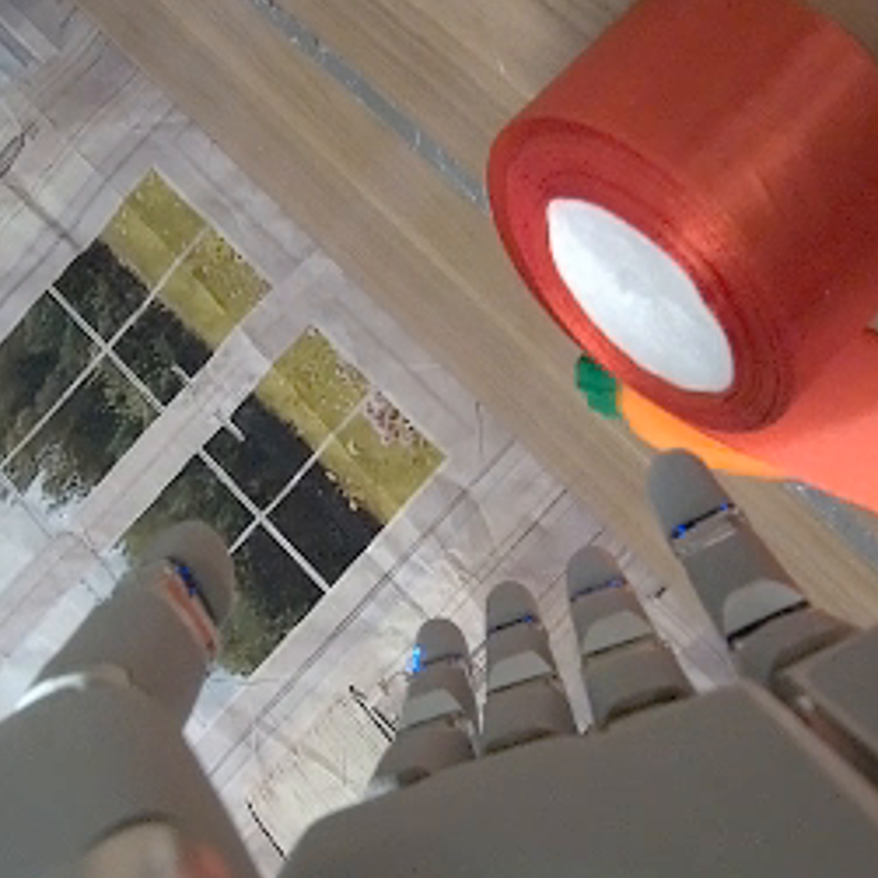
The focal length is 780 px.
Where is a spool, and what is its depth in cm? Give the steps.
Location: (708, 169)
Endpoints: (580, 57), (857, 334)
Size in the image = sqrt((857 - 580)^2 + (334 - 57)^2) = 392 px
Real size ≈ 8.1 cm
Distance = focal length * real size / size in the image = 780 * 8.1 / 392 = 16.1 cm
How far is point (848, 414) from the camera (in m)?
0.209
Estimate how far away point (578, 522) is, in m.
0.551
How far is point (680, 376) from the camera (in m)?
0.201
